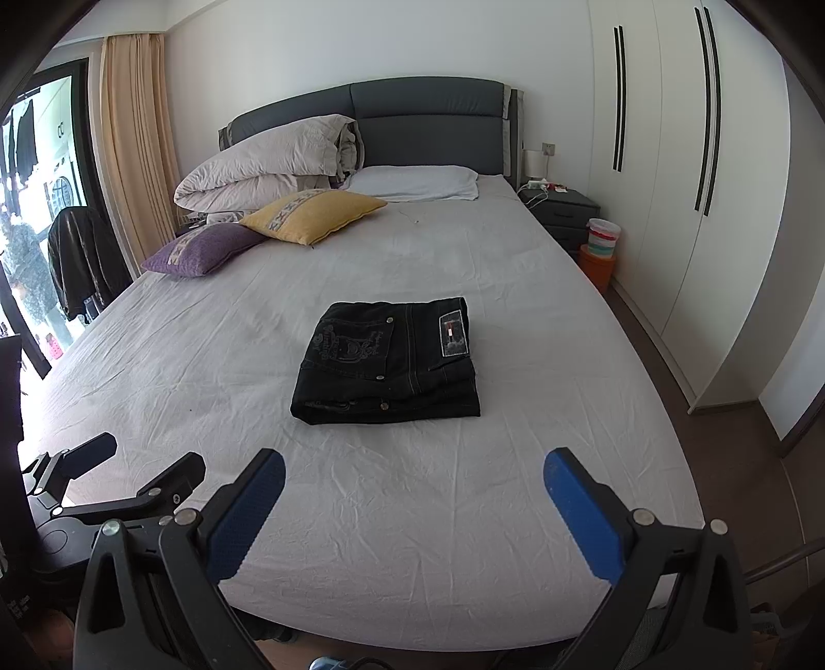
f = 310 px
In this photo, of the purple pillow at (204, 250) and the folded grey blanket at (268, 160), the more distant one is the folded grey blanket.
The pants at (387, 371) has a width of 236 millimetres.
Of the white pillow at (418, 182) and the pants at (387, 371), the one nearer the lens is the pants.
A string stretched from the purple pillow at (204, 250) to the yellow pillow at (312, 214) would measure 374 millimetres.
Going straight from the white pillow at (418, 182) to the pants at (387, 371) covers 1292 millimetres.
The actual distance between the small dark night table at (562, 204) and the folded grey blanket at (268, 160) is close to 1563 millimetres.
